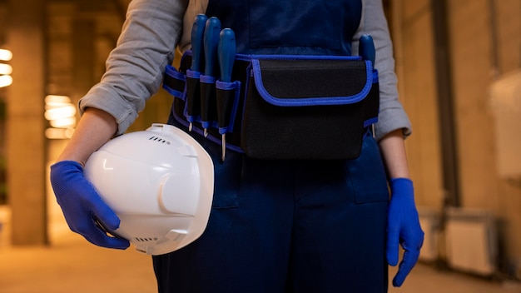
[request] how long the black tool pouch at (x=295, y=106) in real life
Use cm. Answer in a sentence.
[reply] The physical length of the black tool pouch at (x=295, y=106) comes to roughly 30.4 centimetres.
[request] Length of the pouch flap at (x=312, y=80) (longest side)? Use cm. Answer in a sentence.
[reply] In real life, the pouch flap at (x=312, y=80) is about 17.7 centimetres long.
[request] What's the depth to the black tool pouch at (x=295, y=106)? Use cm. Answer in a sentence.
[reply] In this image, the depth of the black tool pouch at (x=295, y=106) is roughly 118.4 centimetres.
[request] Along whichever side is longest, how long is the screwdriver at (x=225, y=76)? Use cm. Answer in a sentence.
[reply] The overall length of the screwdriver at (x=225, y=76) works out to 19.6 centimetres.
